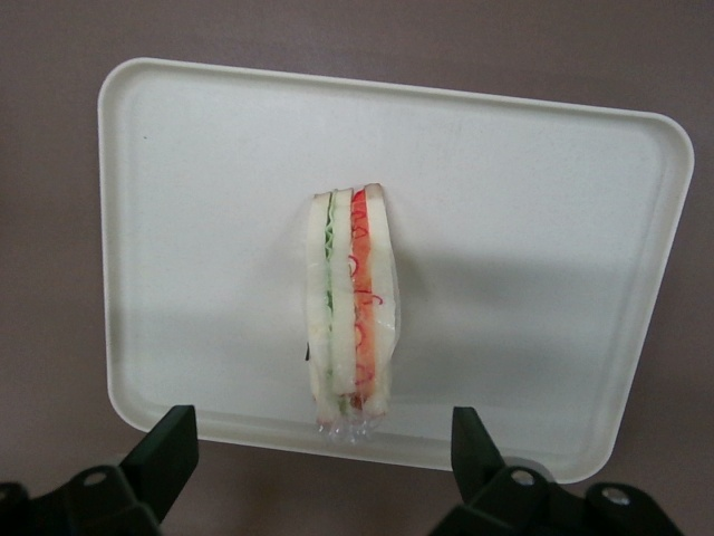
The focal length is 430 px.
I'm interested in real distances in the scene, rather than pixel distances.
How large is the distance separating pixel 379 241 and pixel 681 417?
260mm

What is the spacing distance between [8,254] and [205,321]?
0.498 feet

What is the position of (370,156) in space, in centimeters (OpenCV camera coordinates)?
(0.7, -7.7, 28.3)

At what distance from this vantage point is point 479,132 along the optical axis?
27.6 cm

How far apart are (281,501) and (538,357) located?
0.765ft

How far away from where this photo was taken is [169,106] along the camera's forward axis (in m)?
0.283

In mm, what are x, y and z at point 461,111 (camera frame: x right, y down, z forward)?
(64, -103, 274)

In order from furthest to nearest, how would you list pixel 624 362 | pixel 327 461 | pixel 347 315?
pixel 327 461 > pixel 624 362 > pixel 347 315

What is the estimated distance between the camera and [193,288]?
311mm

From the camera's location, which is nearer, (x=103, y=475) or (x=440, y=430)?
(x=103, y=475)

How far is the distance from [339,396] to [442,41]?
21.9 cm

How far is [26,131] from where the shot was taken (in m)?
0.293

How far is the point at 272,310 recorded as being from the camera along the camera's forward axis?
31.2 cm

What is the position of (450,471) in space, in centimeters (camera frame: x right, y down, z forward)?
(7.0, 15.4, 33.6)

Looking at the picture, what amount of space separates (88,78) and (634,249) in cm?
37.9

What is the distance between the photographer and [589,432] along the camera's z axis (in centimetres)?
32.1

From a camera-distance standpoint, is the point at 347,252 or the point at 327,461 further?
the point at 327,461

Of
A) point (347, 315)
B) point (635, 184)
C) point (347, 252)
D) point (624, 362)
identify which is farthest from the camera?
point (624, 362)

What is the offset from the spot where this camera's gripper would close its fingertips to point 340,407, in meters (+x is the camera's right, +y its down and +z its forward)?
(0.003, 0.013, 0.050)

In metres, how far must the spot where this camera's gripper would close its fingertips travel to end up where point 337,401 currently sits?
0.051

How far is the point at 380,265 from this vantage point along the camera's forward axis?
0.252 meters

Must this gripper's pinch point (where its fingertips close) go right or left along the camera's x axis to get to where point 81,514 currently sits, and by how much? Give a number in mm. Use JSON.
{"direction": "left", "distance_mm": 47}

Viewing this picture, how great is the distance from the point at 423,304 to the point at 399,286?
0.021m

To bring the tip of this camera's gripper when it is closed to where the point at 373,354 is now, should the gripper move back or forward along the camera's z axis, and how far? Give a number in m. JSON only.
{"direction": "forward", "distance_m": 0.057}

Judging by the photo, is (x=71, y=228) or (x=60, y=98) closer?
(x=60, y=98)

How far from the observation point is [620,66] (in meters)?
0.263

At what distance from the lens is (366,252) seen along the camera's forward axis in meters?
0.255
